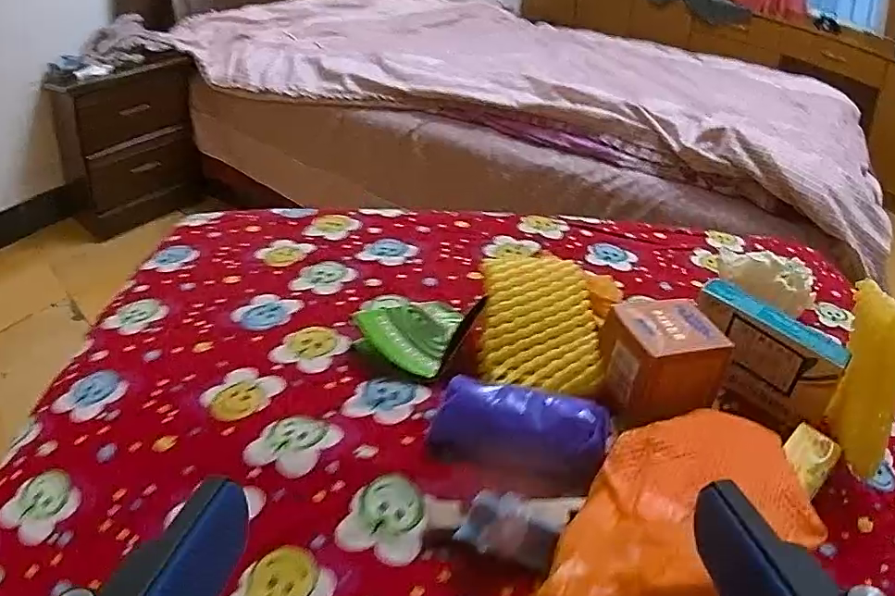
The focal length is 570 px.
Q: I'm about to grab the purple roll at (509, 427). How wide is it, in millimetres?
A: 35
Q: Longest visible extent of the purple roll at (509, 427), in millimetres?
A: 73
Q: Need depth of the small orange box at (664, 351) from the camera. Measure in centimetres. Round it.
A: 24
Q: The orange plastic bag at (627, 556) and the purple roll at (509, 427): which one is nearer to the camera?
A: orange plastic bag
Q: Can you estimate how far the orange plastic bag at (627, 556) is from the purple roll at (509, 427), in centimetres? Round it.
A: 8
